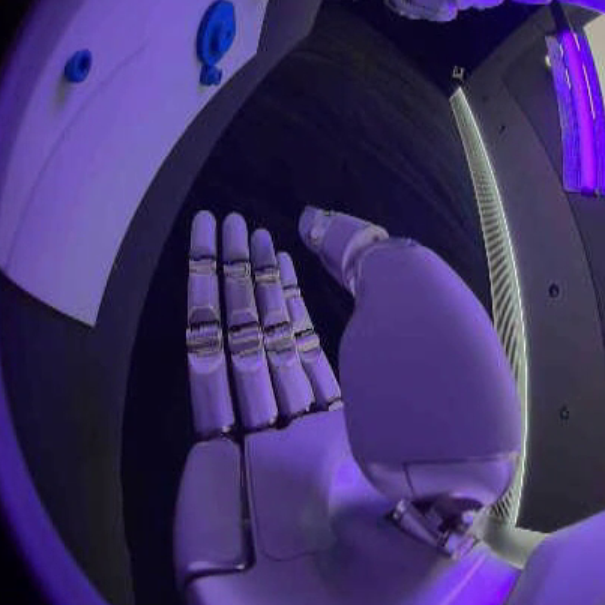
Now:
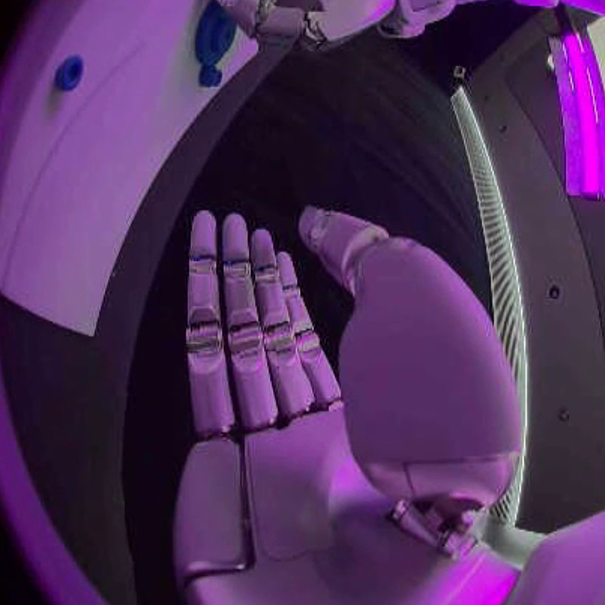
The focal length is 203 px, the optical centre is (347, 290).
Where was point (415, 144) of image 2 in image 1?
[414, 145]
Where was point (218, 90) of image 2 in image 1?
[218, 90]
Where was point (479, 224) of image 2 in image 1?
[479, 225]
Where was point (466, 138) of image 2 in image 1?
[464, 139]
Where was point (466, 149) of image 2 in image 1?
[465, 150]
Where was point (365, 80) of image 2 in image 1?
[364, 81]
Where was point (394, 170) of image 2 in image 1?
[393, 171]
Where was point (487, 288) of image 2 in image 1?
[486, 289]
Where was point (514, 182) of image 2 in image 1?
[513, 183]
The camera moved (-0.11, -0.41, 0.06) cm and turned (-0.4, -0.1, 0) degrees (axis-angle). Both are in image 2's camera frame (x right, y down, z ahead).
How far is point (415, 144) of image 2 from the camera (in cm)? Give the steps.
Match in image 1: (414, 145)
Lens distortion: too large to triangulate
Depth ≈ 122.1 cm
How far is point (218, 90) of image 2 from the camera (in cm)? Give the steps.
Match in image 1: (218, 90)
Lens distortion: too large to triangulate
Depth ≈ 18.9 cm
